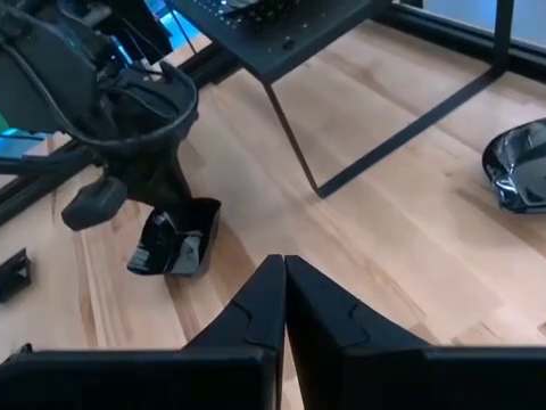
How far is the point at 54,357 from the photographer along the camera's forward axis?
0.034 metres

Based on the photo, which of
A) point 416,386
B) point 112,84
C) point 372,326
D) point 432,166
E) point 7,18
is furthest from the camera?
point 432,166

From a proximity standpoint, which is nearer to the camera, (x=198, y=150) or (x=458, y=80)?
(x=458, y=80)

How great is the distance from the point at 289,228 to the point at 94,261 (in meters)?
0.246

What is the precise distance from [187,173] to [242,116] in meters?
0.110

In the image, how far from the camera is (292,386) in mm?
274

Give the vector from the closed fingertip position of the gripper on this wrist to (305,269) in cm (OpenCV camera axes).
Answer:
(0.4, -0.3, -1.6)

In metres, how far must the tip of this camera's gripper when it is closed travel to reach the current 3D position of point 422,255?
0.223

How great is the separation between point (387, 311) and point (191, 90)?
0.773 feet

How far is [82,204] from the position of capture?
0.278 m

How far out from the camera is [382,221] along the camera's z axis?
1.083 ft

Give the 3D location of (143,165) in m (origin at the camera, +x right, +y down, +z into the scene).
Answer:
(-0.112, -0.034, 0.313)

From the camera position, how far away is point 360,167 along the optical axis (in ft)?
1.229

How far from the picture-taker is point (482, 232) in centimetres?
29.4

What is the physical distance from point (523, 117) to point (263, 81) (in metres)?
0.247

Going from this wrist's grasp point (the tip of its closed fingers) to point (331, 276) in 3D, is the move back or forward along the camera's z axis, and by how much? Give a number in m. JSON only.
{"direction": "forward", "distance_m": 0.207}

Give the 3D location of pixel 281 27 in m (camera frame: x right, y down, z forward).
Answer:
(0.006, -0.136, 0.284)

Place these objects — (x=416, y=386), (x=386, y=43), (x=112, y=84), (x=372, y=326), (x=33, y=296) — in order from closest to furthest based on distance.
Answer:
1. (x=416, y=386)
2. (x=372, y=326)
3. (x=112, y=84)
4. (x=33, y=296)
5. (x=386, y=43)

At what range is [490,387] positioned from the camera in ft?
0.122

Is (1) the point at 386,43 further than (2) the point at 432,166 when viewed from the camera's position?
Yes

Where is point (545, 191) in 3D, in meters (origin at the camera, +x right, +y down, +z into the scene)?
(0.195, -0.009, 0.275)

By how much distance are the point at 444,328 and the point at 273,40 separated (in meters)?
0.241

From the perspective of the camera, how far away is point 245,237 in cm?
37.4

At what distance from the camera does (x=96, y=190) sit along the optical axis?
286mm

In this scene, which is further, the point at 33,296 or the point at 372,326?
the point at 33,296

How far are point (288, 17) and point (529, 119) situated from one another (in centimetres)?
23.3

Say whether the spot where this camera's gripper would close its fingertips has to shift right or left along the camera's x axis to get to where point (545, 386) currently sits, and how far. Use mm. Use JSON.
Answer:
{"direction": "right", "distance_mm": 22}
